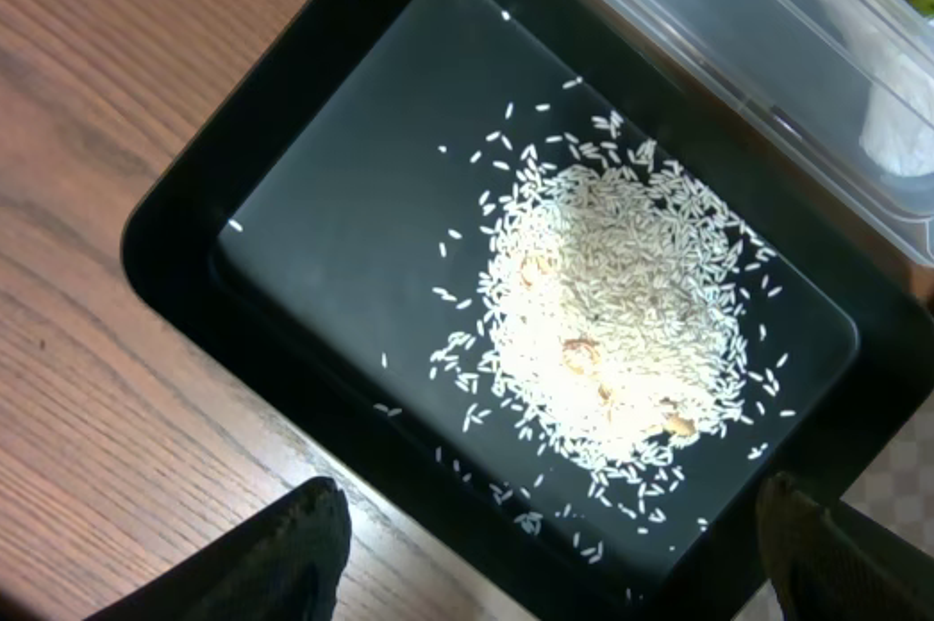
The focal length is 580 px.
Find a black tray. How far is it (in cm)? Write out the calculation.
Location: (297, 293)
Opposite edges: (380, 487), (693, 104)
Apparent size = sqrt((693 - 380)^2 + (487 - 104)^2) = 495 px
Real size ≈ 19.2 cm
Distance from the camera = focal length * real size / apparent size = 580 * 19.2 / 495 = 22.5 cm
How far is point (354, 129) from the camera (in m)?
0.244
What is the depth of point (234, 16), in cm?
24.4
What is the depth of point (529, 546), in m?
0.253
